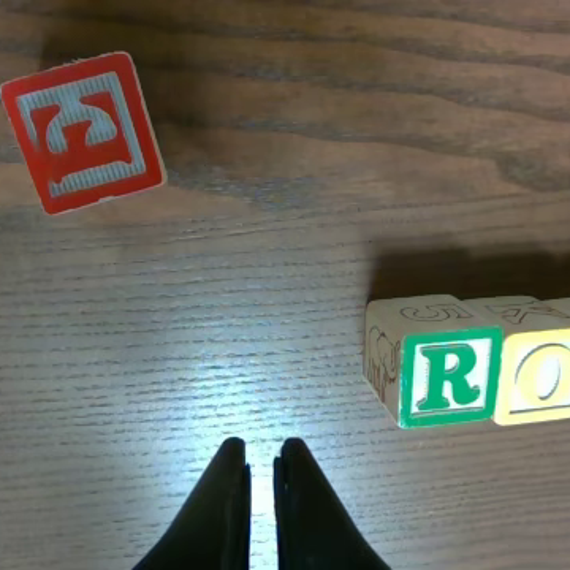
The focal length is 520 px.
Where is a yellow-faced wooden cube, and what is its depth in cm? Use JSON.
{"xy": [548, 345], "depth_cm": 14.6}
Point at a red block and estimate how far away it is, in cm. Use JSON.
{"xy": [73, 105], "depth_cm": 11.2}
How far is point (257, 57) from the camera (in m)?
0.14
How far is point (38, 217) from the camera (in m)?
0.15
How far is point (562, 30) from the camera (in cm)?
15.1
